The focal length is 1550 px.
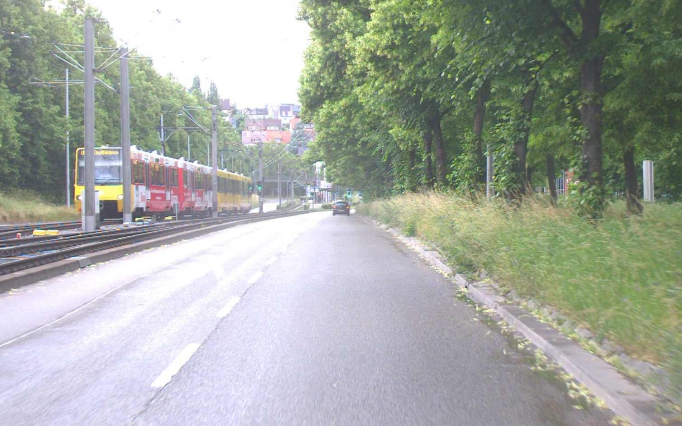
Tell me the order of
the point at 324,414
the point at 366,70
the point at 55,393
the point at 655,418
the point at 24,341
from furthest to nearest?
1. the point at 366,70
2. the point at 24,341
3. the point at 55,393
4. the point at 324,414
5. the point at 655,418

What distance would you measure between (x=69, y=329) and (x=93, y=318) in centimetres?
130

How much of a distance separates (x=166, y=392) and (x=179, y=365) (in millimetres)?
1900

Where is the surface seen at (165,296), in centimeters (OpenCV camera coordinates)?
(-229, 108, 2025)

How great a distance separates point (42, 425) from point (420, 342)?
19.7ft

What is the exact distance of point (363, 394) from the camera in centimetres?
1132

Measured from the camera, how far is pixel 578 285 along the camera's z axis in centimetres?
1526

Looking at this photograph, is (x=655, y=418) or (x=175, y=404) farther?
(x=175, y=404)

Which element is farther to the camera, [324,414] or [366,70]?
[366,70]

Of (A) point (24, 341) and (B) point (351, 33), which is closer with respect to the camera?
(A) point (24, 341)

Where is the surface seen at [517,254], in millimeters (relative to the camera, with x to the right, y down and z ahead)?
(2266, 529, 19859)

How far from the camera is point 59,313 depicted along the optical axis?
1751 centimetres

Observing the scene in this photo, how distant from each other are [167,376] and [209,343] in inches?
99.8

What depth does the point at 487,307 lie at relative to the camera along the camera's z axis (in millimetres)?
19522

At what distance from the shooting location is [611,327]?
13.6 metres

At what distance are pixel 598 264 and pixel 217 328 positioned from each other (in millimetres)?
4075

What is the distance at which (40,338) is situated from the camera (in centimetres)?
1480

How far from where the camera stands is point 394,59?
41.7 metres

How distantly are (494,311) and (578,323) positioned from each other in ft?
13.0

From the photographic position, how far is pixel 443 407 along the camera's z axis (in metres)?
10.6

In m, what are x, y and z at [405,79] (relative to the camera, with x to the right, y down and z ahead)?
(1.91, -3.88, 45.44)

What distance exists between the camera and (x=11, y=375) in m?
12.2

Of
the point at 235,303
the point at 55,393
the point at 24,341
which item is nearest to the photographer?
the point at 55,393
